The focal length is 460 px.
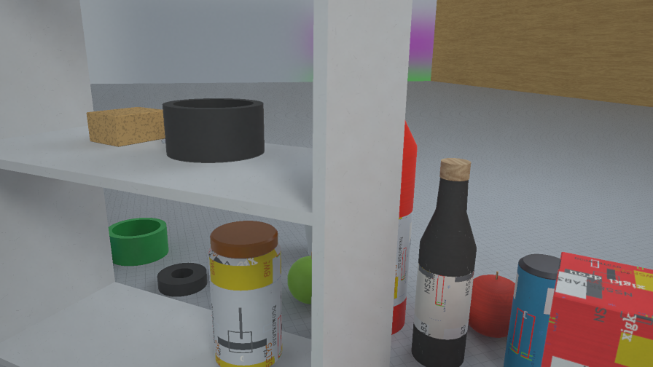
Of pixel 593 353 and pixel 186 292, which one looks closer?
pixel 593 353

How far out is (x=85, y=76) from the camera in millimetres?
584

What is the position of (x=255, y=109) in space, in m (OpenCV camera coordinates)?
(-0.066, -0.068, 0.424)

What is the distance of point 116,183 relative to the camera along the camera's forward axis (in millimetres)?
357

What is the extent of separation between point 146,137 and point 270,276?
20.2cm

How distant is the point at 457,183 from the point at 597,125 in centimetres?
220.4

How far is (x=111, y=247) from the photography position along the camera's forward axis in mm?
737

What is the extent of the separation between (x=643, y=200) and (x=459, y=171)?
91.4cm

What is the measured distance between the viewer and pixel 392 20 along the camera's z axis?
0.36m

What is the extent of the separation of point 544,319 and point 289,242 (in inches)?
18.75

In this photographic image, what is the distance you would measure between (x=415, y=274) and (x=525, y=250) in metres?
0.24

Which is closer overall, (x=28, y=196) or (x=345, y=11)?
(x=345, y=11)

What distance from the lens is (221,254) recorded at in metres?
0.45

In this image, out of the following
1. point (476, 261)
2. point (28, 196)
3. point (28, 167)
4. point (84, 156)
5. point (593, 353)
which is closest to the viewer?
point (593, 353)

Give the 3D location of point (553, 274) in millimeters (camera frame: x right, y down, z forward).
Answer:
(220, 89, 444)

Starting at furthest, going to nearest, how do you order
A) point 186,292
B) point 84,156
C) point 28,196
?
point 186,292
point 28,196
point 84,156

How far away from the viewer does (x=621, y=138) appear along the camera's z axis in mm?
1932

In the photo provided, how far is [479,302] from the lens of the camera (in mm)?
544

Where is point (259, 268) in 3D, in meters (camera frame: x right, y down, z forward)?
(-0.066, 0.083, 0.449)

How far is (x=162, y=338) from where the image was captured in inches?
21.33

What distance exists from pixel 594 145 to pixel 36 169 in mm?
1902

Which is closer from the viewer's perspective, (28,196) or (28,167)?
(28,167)

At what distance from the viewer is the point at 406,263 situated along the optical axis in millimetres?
557
